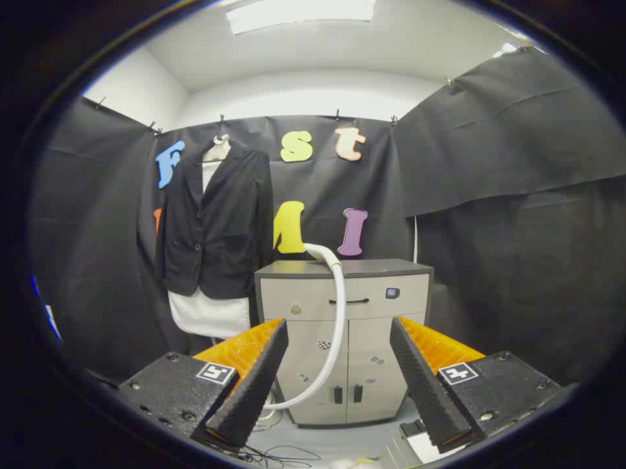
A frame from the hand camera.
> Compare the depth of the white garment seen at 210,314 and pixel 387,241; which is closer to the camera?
the white garment seen at 210,314
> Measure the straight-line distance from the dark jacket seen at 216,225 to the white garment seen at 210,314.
approximately 0.341 meters
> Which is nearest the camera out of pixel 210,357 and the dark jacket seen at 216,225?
pixel 210,357
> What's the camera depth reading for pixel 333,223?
approximately 1.169 meters
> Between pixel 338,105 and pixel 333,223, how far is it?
approximately 0.966 meters
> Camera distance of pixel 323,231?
approximately 1.163 meters
